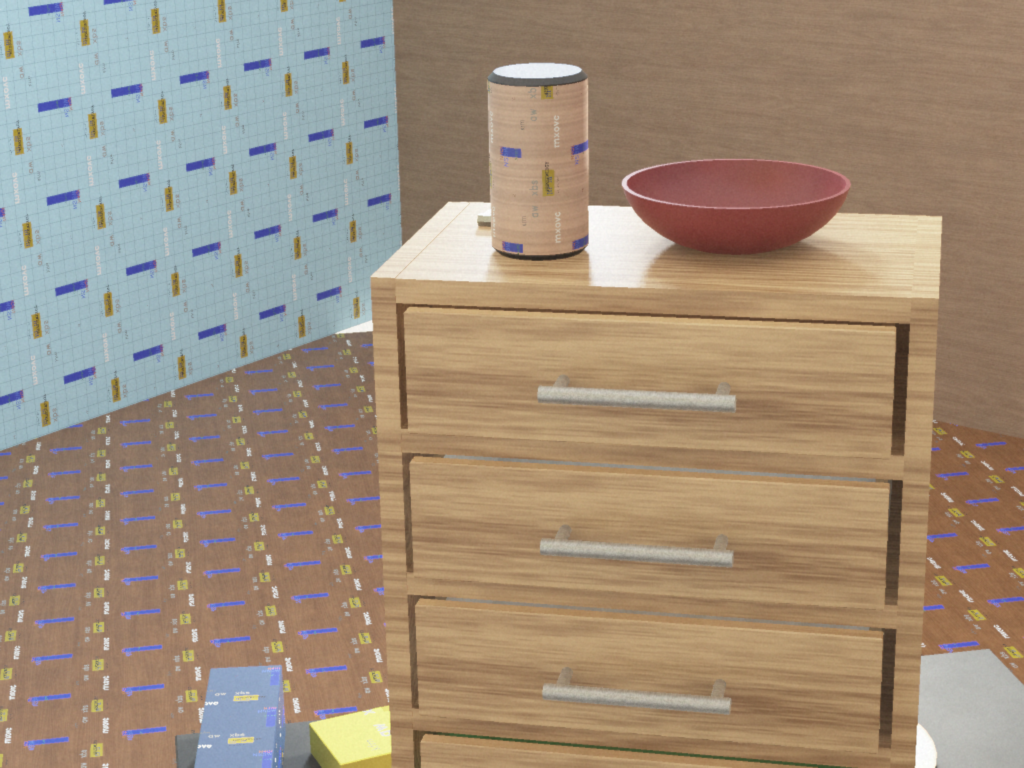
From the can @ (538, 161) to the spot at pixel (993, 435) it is 4.16 metres.
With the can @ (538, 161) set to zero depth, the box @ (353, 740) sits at 0.45 metres.
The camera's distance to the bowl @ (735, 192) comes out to 1.42 metres.
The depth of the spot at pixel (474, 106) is 6.10 metres.
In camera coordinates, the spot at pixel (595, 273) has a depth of 1.29 metres.
